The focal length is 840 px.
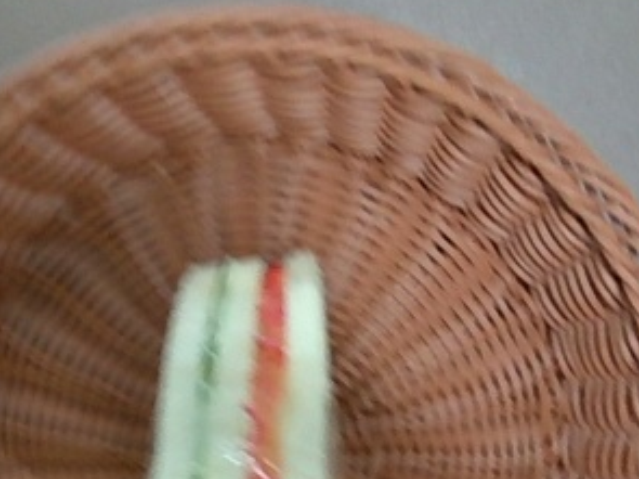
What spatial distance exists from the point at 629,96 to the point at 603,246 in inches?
3.18

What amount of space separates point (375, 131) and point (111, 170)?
9.2cm

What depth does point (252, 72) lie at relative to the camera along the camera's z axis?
268 mm

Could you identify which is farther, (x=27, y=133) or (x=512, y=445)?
(x=512, y=445)

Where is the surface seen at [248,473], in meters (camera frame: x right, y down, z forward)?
(-0.020, 0.065, 0.228)

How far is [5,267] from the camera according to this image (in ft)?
0.988

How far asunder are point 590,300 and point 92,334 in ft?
0.577

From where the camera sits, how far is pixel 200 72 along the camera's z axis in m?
0.267

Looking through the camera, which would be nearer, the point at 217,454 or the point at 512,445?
the point at 217,454

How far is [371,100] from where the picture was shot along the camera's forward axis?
270mm

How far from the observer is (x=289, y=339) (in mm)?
258

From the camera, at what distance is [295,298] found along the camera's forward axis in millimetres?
267

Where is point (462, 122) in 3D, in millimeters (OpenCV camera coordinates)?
(44, -35, 261)

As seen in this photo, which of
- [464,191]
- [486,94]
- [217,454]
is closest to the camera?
[217,454]

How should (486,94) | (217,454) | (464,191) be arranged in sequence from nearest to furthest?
1. (217,454)
2. (486,94)
3. (464,191)

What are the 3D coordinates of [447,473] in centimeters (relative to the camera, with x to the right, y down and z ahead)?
(4.7, 8.6, 30.2)

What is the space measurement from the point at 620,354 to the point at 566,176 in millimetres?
63

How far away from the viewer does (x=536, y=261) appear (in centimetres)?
28.7

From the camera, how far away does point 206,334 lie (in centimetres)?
26.2

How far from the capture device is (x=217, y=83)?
27.2cm

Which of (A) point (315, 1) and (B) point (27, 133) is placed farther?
(A) point (315, 1)

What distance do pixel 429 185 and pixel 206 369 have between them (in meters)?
0.103

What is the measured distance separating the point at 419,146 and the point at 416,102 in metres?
0.022
